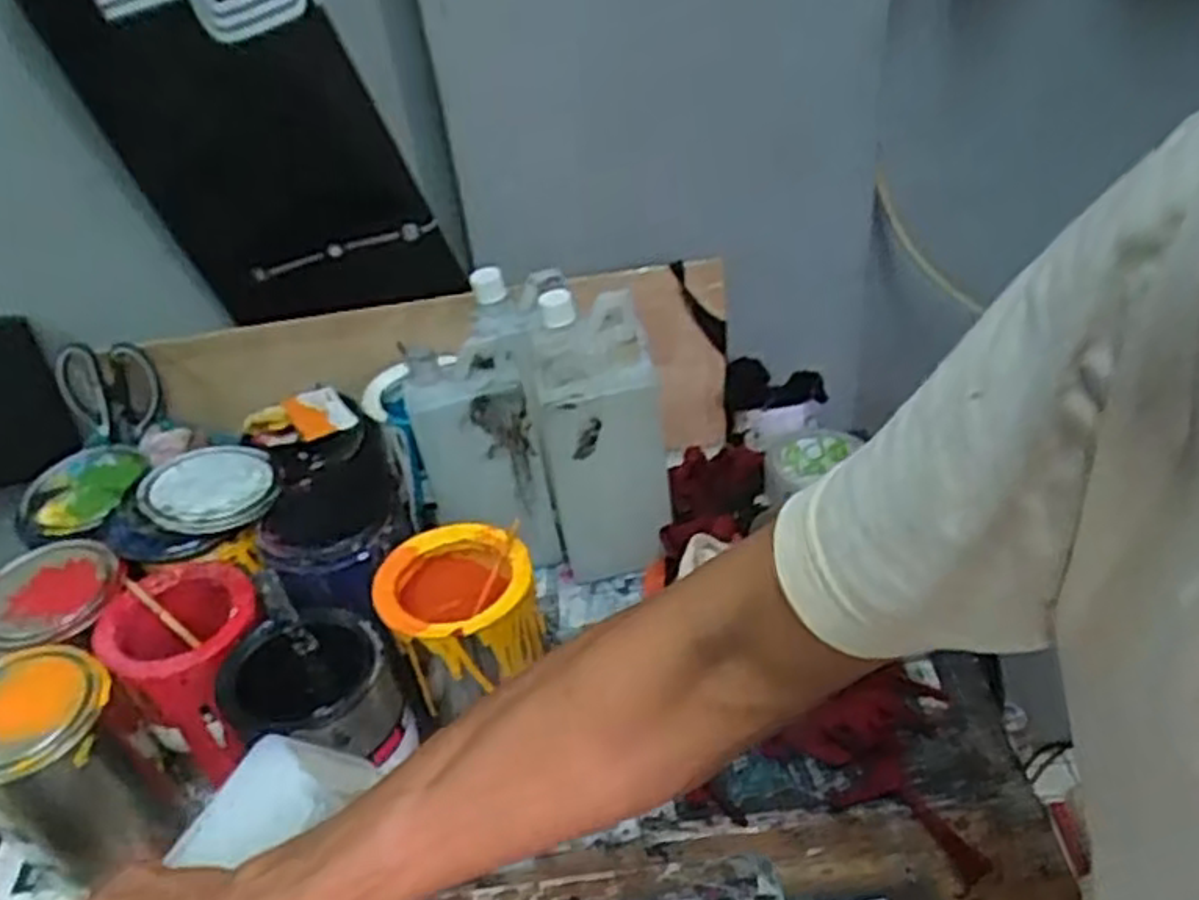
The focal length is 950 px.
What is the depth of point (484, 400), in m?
0.789
